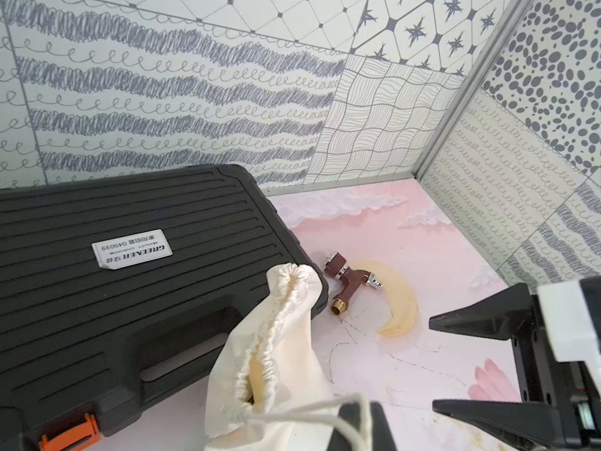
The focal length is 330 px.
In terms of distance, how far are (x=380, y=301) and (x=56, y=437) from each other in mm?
429

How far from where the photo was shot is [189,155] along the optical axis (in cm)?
57.0

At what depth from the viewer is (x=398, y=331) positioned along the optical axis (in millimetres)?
536

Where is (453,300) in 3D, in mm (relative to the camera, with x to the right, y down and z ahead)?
(309, 143, 617)

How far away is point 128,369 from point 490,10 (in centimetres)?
84.6

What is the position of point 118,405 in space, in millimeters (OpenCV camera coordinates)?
(-157, 150, 324)

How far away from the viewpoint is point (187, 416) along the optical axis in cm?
38.9

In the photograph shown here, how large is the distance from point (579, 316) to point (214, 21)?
48.1 cm

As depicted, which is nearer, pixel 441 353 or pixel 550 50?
pixel 441 353

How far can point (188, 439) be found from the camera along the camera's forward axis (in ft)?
1.23

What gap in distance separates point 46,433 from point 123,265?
15.4cm

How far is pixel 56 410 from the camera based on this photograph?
0.997 feet

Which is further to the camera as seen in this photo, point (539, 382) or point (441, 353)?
point (441, 353)

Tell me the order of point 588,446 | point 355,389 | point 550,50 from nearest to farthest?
point 588,446 → point 355,389 → point 550,50

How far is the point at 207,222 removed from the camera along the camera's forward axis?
479 millimetres

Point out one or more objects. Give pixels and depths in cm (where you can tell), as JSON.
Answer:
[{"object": "cord", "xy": [301, 417]}, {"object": "brown fitting", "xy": [350, 283], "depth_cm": 55.0}]

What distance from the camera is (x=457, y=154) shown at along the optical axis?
2.782 ft

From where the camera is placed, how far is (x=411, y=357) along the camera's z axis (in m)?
0.51
